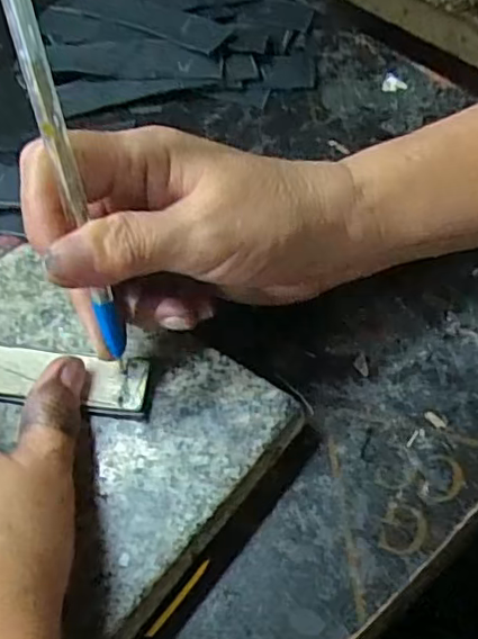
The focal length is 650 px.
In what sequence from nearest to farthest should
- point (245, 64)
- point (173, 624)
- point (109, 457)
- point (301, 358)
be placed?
point (173, 624), point (109, 457), point (301, 358), point (245, 64)

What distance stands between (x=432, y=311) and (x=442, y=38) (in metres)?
0.79

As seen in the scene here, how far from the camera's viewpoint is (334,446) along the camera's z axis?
0.26 m

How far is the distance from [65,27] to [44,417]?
11.45 inches

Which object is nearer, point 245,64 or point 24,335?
point 24,335

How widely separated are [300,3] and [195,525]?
0.33m

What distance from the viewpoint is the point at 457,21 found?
91.1cm

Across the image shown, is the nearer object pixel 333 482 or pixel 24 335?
pixel 333 482

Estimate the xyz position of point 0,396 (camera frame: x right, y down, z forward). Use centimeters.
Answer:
(-9.6, 3.2, 26.8)

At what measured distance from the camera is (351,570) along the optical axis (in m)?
0.23

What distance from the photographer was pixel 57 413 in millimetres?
239

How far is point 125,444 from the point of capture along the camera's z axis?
0.817 ft

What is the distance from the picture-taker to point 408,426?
0.25 meters

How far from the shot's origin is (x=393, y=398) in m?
0.26

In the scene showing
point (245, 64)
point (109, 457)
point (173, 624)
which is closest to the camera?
point (173, 624)

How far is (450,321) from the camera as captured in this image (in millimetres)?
279

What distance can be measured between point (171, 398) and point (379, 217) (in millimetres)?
106

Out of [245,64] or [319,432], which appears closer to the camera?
[319,432]

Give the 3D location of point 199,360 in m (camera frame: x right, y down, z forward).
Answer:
(-0.016, 0.017, 0.267)

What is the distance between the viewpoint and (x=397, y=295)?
289mm

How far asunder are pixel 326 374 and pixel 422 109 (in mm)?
164

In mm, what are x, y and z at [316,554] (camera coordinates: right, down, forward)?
(29, 87, 232)

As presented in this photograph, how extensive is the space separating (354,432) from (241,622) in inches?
3.35
